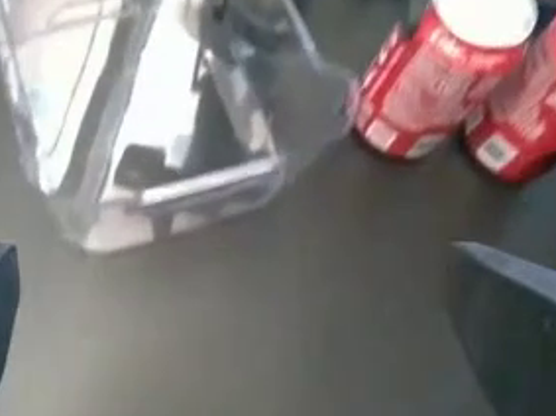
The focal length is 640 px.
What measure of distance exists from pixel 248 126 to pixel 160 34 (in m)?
0.09

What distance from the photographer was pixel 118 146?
38.6 centimetres

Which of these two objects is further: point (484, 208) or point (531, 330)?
point (484, 208)

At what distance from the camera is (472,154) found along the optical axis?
0.43 m

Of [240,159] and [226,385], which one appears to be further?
[240,159]

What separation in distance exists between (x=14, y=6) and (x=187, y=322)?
9.64 inches

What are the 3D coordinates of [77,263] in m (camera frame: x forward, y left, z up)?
(0.356, 0.115, -0.032)

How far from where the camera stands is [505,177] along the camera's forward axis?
42.6 centimetres

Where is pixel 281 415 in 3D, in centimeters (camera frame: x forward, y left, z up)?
(35.3, 0.0, -11.1)

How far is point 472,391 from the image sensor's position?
1.251 feet

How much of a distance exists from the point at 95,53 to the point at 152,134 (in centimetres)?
7.2

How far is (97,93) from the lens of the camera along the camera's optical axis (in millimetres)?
396

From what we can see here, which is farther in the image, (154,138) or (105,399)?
(154,138)

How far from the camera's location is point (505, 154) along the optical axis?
0.40 m

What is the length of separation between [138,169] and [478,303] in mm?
306

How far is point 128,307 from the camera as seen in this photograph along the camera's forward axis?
35.4 centimetres

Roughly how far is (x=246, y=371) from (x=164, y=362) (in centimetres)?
4.6

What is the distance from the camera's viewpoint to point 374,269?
395 millimetres

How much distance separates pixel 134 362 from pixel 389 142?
199 millimetres

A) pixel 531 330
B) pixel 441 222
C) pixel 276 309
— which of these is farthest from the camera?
pixel 441 222

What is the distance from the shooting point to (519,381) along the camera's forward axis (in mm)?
95

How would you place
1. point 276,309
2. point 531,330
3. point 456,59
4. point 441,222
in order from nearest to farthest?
point 531,330, point 456,59, point 276,309, point 441,222

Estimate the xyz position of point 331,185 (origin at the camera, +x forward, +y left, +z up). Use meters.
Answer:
(0.409, -0.031, 0.015)
